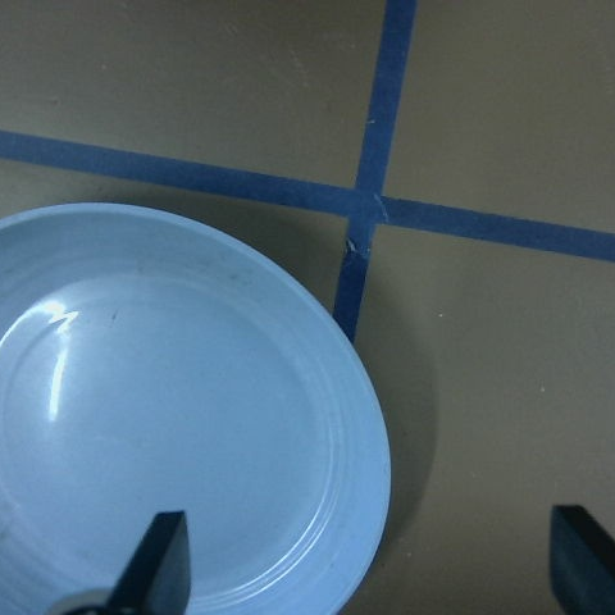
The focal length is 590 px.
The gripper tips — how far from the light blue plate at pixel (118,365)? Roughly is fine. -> 0.12 m.
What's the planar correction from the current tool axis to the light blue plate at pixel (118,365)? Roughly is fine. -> 0.09 m to the left and 0.03 m up.
